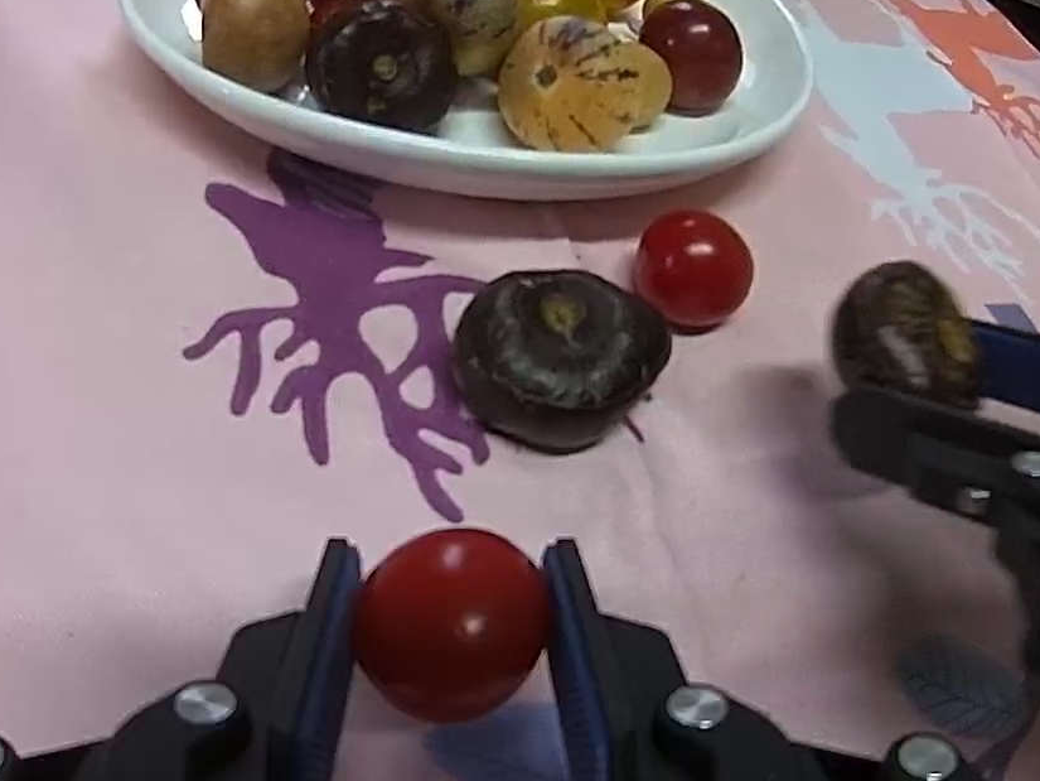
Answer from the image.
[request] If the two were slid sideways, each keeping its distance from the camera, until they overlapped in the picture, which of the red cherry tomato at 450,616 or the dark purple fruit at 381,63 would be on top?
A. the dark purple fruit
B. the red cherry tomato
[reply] B
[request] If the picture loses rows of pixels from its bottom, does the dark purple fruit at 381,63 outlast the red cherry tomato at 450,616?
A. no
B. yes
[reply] B
